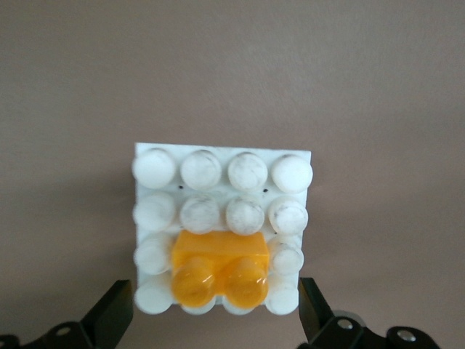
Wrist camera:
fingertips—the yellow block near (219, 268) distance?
Approximately 14 mm.
